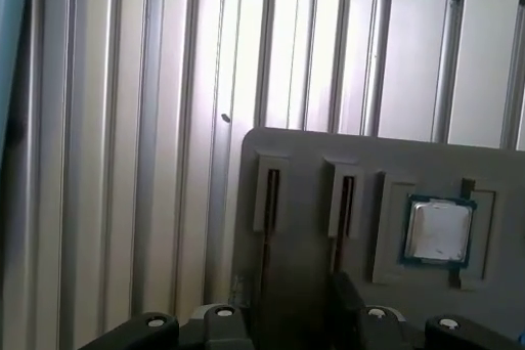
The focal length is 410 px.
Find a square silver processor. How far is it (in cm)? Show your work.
Location: (439, 223)
Opposite edges: (433, 262), (443, 200)
Size in pixels = √((443 − 433)² + (262 − 200)²) = 63 px
Real size ≈ 3.2 cm
Depth = focal length × real size / size in pixels = 410 × 3.2 / 63 = 20.8 cm
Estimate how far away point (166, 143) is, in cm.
21.6
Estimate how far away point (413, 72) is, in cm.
21.5
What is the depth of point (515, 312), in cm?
22.2
